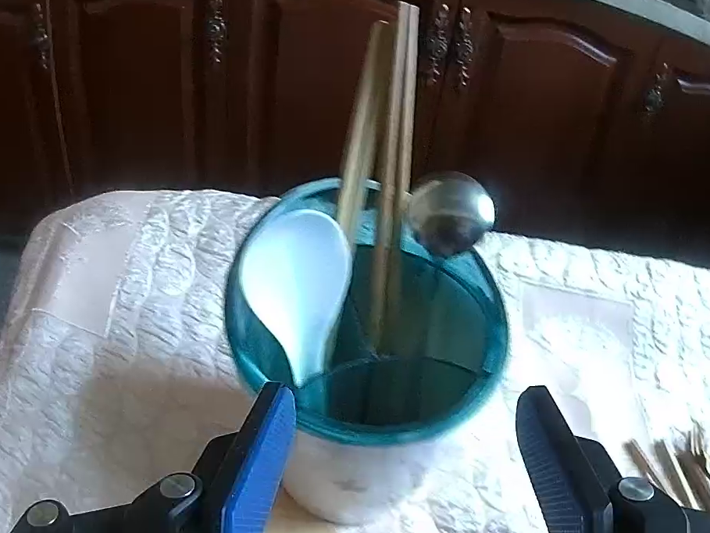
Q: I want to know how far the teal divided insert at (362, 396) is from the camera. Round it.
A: 22 cm
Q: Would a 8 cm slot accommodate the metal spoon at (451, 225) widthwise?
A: Yep
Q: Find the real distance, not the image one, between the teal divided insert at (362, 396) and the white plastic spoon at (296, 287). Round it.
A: 6 cm
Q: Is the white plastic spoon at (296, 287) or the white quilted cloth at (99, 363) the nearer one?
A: The white plastic spoon
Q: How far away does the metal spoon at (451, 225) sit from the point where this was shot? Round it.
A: 24 cm
